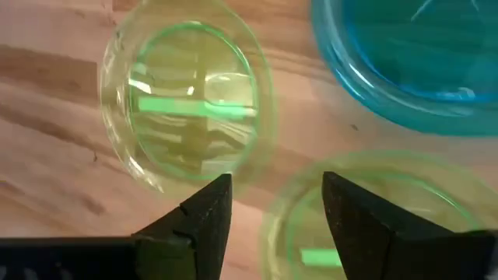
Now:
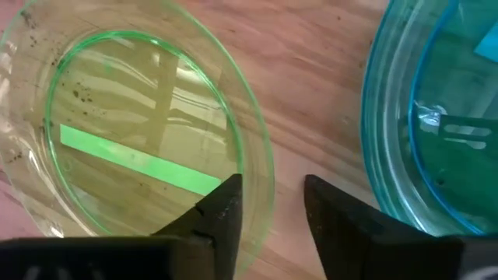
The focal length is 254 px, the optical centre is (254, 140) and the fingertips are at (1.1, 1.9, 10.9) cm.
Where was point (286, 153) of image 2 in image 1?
[281, 74]
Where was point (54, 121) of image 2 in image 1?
[134, 96]
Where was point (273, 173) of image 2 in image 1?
[273, 92]
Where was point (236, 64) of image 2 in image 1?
[247, 24]
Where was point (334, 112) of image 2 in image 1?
[304, 37]
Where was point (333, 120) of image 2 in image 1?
[305, 43]
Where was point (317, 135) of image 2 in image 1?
[298, 56]
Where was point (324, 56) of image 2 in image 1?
[292, 5]
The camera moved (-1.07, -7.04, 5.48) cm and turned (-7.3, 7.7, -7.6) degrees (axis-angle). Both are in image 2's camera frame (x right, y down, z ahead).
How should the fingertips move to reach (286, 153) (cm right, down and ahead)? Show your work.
Same point in image 1: (281, 74)
Lens distortion: small
Without the rotation = (281, 74) rotated by (7.3, -7.7, 7.6) degrees = (258, 41)
Disparity in y = 41 - 153 = -112 px
Pixels from centre = 41 - 140 = -99 px
Depth = (focal length · move down - pixels from centre · move ahead) / disparity = (254 · (-7.04) - (-99) · 5.48) / (-112) = (-1788.16 - (-542.52)) / (-112) = -1245.64 / (-112) = 11.1 cm
Right of the camera = (x - centre x) · depth / focal length = (286 - 254) · 11.1 / 254 = 1.4 cm
Down from the camera = (y - centre y) · depth / focal length = (153 - 140) · 11.1 / 254 = 0.6 cm
From the fingertips = (right, down, depth) - fingertips = (1.4, 0.6, 11.1) - (1.1, 1.9, 10.9) = (0.3, -1.3, 0.2) cm
Would the fingertips close on that exact spot? maybe
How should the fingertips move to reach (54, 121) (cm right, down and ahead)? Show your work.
Same point in image 1: (134, 96)
Lens distortion: small
Without the rotation = (134, 96) rotated by (7.3, -7.7, 7.6) degrees = (94, 37)
Disparity in y = 37 - 121 = -84 px
Pixels from centre = 37 - 140 = -103 px
Depth = (focal length · move down - pixels from centre · move ahead) / disparity = (254 · (-7.04) - (-103) · 5.48) / (-84) = (-1788.16 - (-564.44)) / (-84) = -1223.72 / (-84) = 14.6 cm
Right of the camera ≈ -11.7 cm
Down from the camera ≈ -1.1 cm
From the fingertips = (right, down, depth) - fingertips = (-11.7, -1.1, 14.6) - (1.1, 1.9, 10.9) = (-12.8, -3.0, 3.7) cm
Would the fingertips close on that exact spot? no
